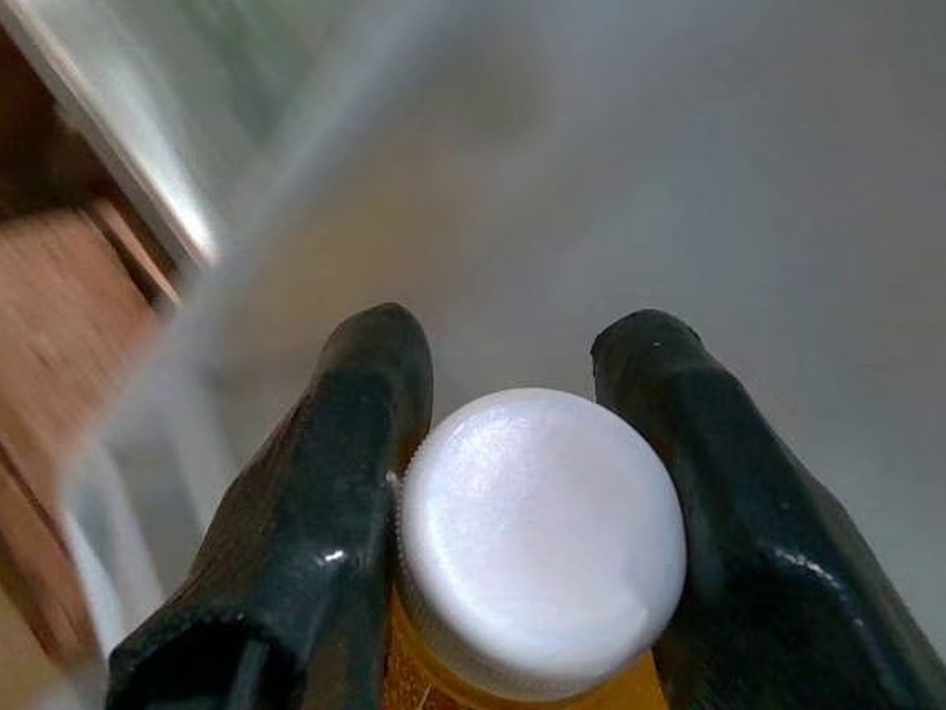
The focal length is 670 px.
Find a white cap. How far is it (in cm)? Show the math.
Position in the image: (541, 522)
Opposite edges: (401, 545), (684, 545)
Apparent size = 684 - 401 = 283 px
Actual size ≈ 2.7 cm
Depth = focal length * actual size / apparent size = 670 * 2.7 / 283 = 6.4 cm
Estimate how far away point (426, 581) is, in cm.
6.2
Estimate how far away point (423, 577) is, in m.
0.062
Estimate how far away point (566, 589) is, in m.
0.061
